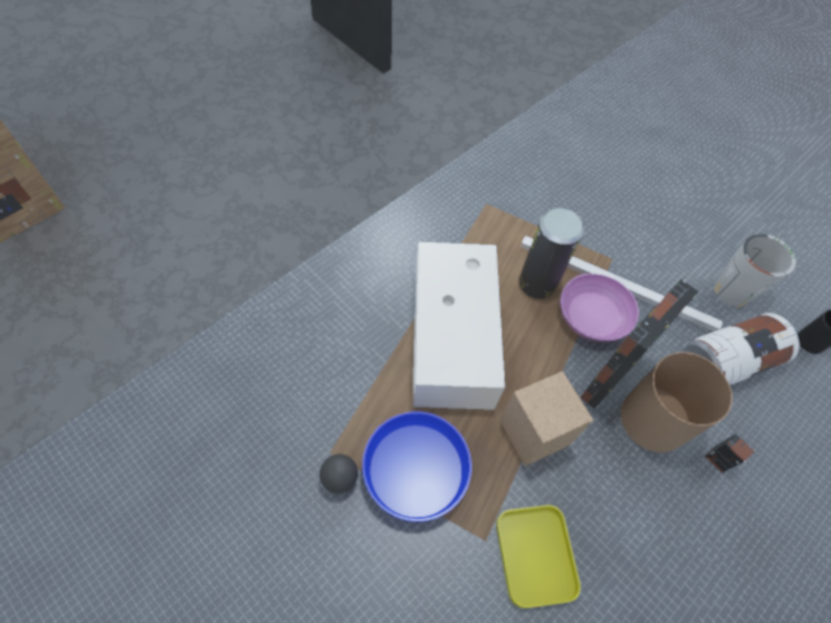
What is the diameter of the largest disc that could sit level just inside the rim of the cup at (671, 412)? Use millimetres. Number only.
82
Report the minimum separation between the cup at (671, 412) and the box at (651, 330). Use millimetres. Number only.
17
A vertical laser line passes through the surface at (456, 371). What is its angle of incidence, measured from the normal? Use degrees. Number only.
0
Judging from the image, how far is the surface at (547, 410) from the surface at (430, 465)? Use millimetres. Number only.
149
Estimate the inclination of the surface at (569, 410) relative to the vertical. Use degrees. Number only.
90
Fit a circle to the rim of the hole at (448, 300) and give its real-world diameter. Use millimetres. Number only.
16
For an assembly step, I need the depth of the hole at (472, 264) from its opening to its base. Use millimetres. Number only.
9
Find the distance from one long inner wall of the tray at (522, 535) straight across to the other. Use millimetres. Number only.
71
